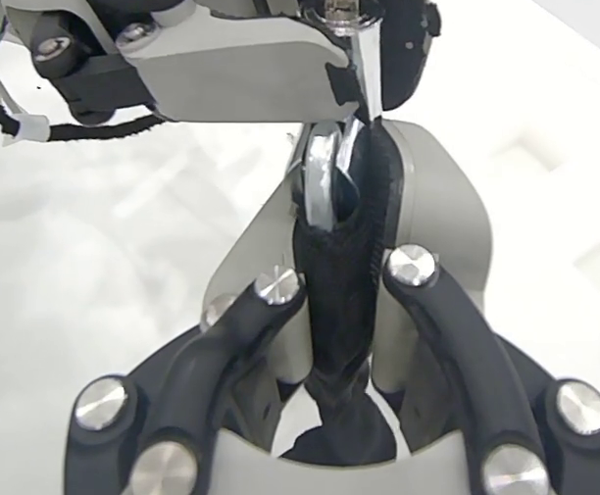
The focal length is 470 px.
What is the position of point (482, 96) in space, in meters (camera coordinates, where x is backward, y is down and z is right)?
(-0.313, -0.105, 0.128)

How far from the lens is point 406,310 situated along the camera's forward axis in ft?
0.293

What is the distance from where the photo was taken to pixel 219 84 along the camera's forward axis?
0.117 meters

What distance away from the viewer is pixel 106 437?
0.266 ft

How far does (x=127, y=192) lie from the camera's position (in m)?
0.359

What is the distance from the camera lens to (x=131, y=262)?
0.332 meters

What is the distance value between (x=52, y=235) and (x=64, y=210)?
0.067 ft

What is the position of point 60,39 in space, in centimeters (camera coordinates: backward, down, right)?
(-12.2, -5.4, -6.4)

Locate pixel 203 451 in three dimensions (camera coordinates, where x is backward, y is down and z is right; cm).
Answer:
(-7.1, 2.7, -1.3)

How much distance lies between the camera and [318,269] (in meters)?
0.112

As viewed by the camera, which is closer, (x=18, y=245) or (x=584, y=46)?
(x=584, y=46)

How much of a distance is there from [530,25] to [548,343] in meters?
0.279

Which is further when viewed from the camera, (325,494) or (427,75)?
(427,75)

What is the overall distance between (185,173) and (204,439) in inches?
11.99

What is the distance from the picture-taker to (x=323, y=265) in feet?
0.365

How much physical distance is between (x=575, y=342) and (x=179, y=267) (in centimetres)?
23.7

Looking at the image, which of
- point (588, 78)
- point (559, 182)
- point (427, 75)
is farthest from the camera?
point (427, 75)

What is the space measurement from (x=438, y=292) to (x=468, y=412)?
0.072 ft

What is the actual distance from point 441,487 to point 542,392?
28 mm

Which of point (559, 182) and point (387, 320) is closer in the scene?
point (387, 320)

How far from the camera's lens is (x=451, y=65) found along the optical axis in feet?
1.137

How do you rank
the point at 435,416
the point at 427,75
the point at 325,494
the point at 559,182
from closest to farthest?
the point at 325,494, the point at 435,416, the point at 559,182, the point at 427,75

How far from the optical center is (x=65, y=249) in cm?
34.5
